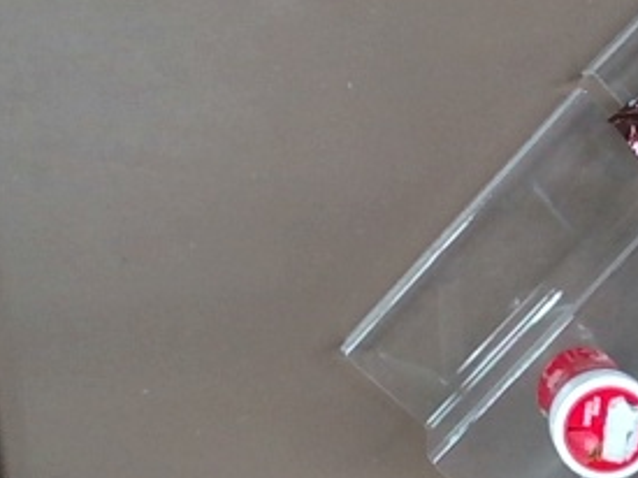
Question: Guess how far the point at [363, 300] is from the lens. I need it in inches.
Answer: Somewhere near 24.1 inches.

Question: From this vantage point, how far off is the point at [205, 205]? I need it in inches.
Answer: Somewhere near 24.5 inches.

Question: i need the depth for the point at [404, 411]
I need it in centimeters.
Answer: Its depth is about 61.5 centimeters.

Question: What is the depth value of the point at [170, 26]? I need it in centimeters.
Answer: It's roughly 61.3 centimeters from the lens.

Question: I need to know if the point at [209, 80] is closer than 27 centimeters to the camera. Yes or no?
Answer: No.

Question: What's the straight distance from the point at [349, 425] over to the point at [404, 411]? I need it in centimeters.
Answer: That's roughly 3.9 centimeters.

